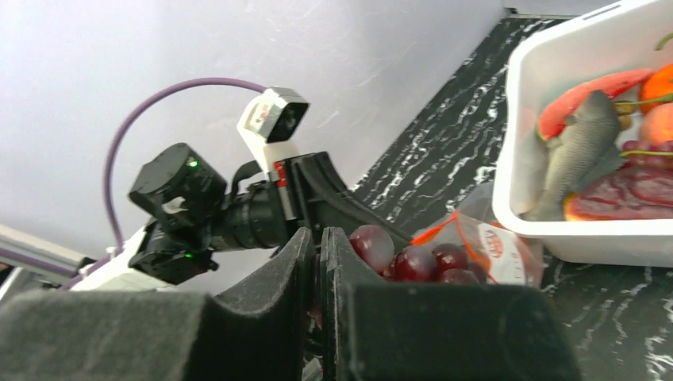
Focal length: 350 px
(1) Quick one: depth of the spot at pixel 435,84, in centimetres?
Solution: It's about 81.1 cm away.
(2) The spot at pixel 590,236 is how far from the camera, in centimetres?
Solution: It's 31.7 cm away.
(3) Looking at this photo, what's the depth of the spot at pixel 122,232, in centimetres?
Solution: 71.0 cm, roughly.
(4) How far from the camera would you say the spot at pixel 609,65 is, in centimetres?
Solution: Somewhere near 46.9 cm.
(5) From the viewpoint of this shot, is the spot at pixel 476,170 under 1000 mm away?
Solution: yes
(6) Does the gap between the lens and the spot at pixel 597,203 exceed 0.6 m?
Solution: no
